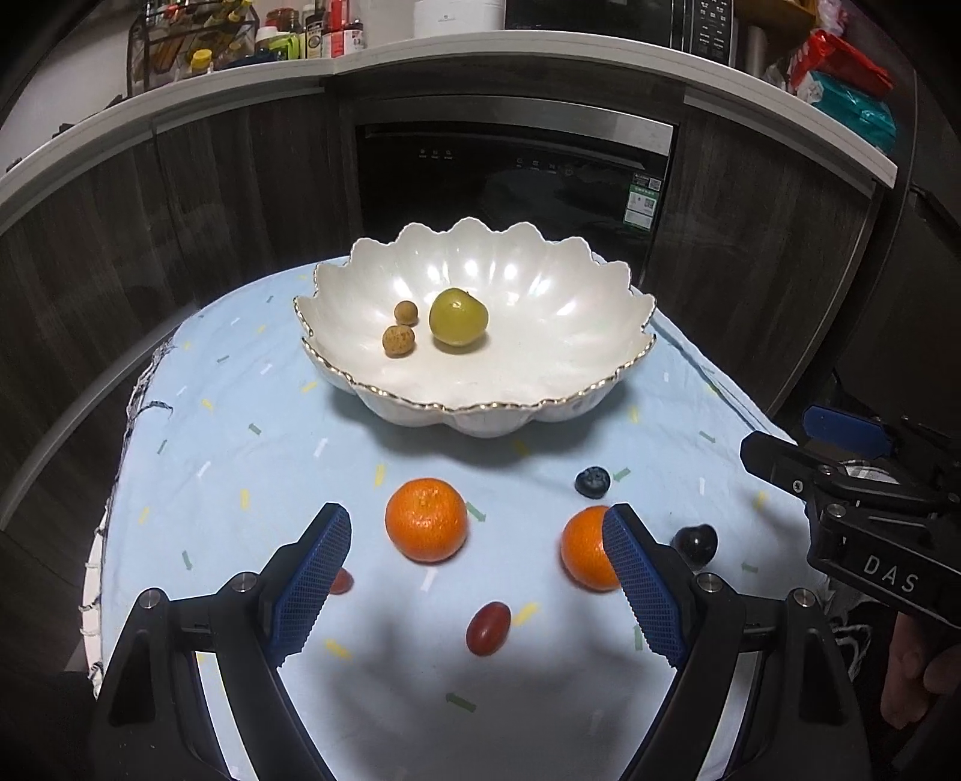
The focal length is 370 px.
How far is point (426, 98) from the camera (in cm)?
46.3
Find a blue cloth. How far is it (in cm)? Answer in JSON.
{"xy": [228, 467], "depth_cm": 22.0}
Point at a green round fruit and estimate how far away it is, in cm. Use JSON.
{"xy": [458, 318], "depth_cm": 28.1}
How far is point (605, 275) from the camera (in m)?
0.32
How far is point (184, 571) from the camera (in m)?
0.16
